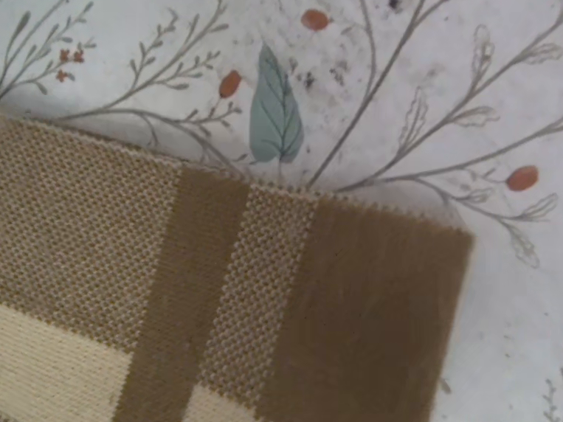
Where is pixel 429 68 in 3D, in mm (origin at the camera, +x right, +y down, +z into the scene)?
(41, -36, 136)

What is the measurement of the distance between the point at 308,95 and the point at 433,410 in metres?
0.090

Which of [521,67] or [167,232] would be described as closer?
[521,67]

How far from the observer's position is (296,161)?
0.480 ft

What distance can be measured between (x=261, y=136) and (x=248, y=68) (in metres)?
0.019

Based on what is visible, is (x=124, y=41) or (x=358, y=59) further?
(x=124, y=41)

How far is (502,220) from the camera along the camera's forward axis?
0.129 metres

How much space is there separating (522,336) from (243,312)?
77 millimetres

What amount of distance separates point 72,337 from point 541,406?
137 mm

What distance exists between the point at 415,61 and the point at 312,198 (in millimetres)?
45

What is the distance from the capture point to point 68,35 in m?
0.171

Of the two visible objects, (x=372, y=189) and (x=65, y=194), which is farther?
(x=65, y=194)

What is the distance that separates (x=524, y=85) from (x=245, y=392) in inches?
4.29

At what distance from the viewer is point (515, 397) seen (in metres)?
0.126

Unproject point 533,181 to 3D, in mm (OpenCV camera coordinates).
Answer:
(67, -7, 127)

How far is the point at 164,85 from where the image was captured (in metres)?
0.160

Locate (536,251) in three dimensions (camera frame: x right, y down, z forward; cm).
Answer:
(6.7, 1.0, 12.6)

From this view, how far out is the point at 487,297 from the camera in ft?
0.424

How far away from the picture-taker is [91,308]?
0.509ft

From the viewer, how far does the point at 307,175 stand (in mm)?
145

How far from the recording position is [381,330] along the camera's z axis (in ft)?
0.436
